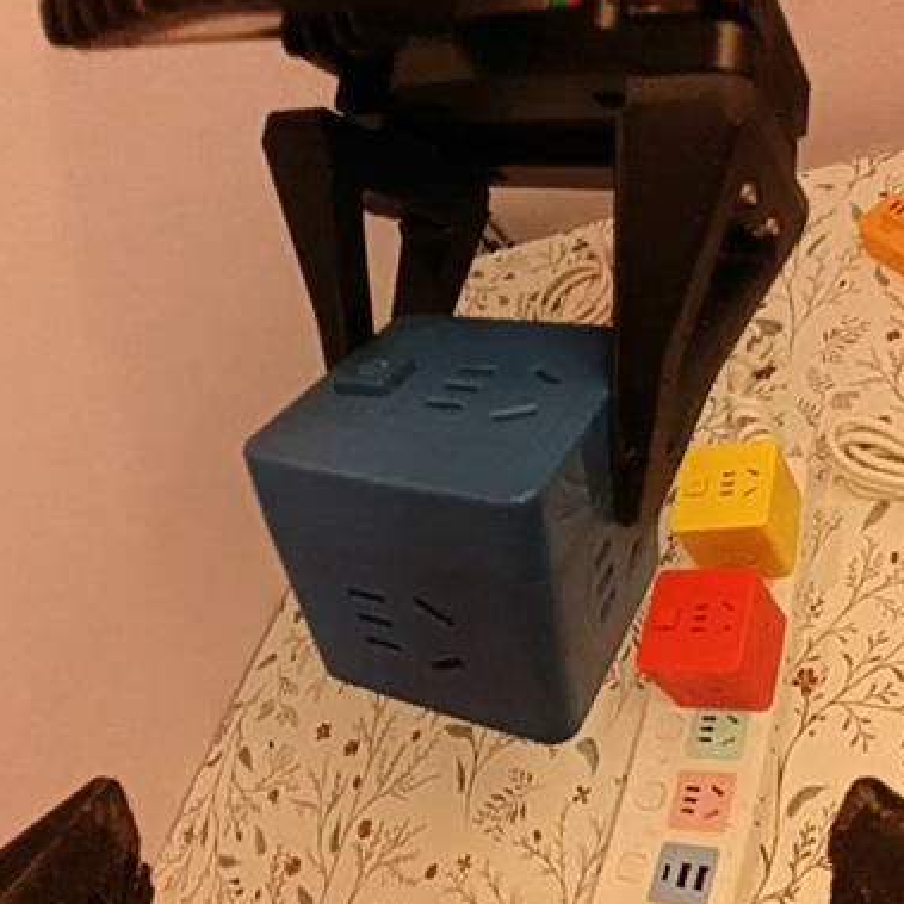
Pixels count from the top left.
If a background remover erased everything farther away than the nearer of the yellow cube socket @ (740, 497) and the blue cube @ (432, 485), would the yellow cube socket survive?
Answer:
No
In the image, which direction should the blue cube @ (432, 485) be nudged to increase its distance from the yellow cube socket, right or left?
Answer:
Left
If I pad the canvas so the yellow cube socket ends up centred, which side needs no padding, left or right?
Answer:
Left
